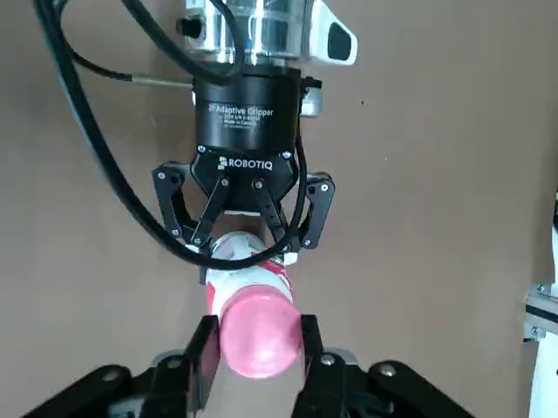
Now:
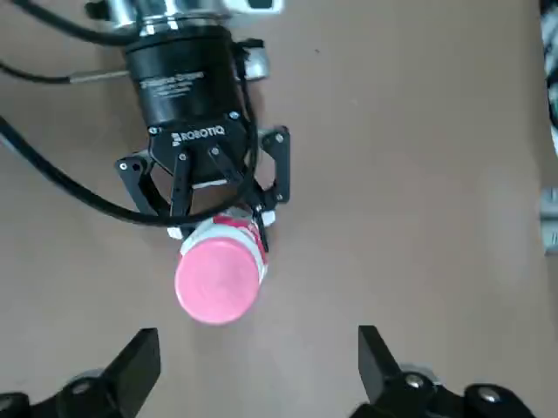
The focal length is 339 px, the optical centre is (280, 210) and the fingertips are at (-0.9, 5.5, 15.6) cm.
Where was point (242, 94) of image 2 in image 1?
[296, 133]
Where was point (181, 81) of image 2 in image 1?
[251, 115]
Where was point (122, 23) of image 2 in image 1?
[206, 46]
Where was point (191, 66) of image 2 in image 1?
[263, 103]
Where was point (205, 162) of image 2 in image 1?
[244, 192]
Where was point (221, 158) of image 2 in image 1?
[263, 192]
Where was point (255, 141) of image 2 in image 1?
[303, 187]
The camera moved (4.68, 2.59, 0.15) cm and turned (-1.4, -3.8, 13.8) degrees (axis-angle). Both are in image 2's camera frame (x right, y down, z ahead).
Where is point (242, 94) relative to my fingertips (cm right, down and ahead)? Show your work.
Match in image 1: (296, 133)
Lens distortion: small
Without the rotation = (296, 133) rotated by (1.4, 3.8, -13.8) degrees = (299, 120)
Disparity in x = 299 - 242 = 57 px
Pixels from centre = 299 - 280 = 19 px
Depth = (focal length * move right - pixels from centre * move ahead) / disparity = (339 * 4.68 - 19 * 0.15) / 57 = (1586.52 - 2.85) / 57 = 1583.67 / 57 = 27.8 cm
Right of the camera = (x - centre x) * depth / focal length = (242 - 280) * 27.8 / 339 = -3.1 cm
Down from the camera = (y - centre y) * depth / focal length = (94 - 210) * 27.8 / 339 = -9.5 cm
Offset = (right, down, depth) - fingertips = (-3.1, -9.5, 27.8) - (-0.9, 5.5, 15.6) = (-2.2, -15.0, 12.2) cm
Between the fingers? no
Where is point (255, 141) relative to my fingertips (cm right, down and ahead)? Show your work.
Match in image 1: (303, 187)
Lens distortion: small
Without the rotation = (303, 187) rotated by (1.4, 3.8, -13.8) degrees = (318, 171)
Disparity in x = 318 - 255 = 63 px
Pixels from centre = 318 - 280 = 38 px
Depth = (focal length * move right - pixels from centre * move ahead) / disparity = (339 * 4.68 - 38 * 0.15) / 63 = (1586.52 - 5.7) / 63 = 1580.82 / 63 = 25.1 cm
Right of the camera = (x - centre x) * depth / focal length = (255 - 280) * 25.1 / 339 = -1.9 cm
Down from the camera = (y - centre y) * depth / focal length = (141 - 210) * 25.1 / 339 = -5.1 cm
Offset = (right, down, depth) - fingertips = (-1.9, -5.1, 25.1) - (-0.9, 5.5, 15.6) = (-1.0, -10.6, 9.5) cm
Between the fingers? no
